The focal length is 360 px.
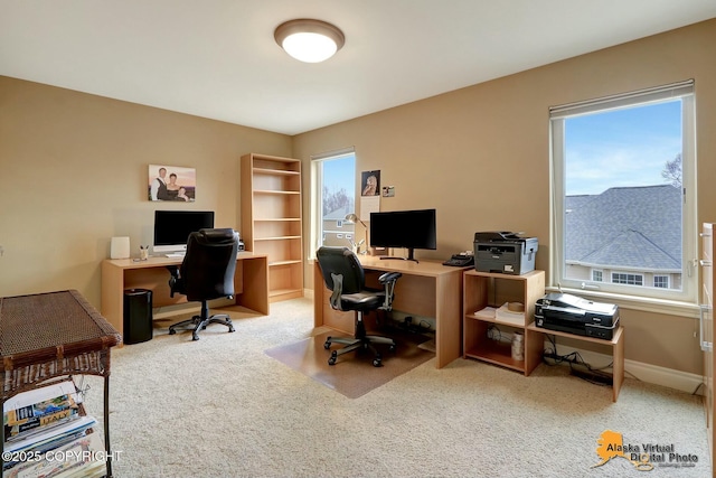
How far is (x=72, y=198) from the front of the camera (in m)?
3.57

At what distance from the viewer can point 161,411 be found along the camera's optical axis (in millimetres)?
2182

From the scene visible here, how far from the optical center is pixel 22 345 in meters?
1.15

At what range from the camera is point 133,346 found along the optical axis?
10.9ft

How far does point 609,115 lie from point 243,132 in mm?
4136

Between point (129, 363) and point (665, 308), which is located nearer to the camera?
point (665, 308)

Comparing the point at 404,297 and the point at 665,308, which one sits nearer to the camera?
the point at 665,308

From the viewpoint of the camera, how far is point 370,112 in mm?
4270

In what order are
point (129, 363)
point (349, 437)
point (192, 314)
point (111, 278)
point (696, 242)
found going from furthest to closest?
point (192, 314) → point (111, 278) → point (129, 363) → point (696, 242) → point (349, 437)

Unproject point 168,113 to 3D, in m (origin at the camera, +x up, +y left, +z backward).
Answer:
(1.47, 2.22, -4.17)

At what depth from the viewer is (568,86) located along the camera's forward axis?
282 centimetres

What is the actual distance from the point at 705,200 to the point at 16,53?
5037 millimetres

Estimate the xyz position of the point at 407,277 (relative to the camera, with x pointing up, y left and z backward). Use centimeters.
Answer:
(-40, -52, -372)

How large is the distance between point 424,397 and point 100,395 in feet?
7.00

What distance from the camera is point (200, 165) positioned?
4.48 metres

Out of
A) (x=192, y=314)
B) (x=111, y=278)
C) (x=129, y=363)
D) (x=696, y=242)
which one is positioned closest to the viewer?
(x=696, y=242)

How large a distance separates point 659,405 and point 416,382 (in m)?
1.49

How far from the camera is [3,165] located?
3221mm

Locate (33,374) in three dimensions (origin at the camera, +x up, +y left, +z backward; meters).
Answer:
(-0.43, 1.04, -1.14)

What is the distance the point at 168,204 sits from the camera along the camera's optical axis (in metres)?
4.25

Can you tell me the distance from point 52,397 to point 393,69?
3.11 m

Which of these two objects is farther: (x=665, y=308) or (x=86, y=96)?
(x=86, y=96)

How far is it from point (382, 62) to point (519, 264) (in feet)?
6.37
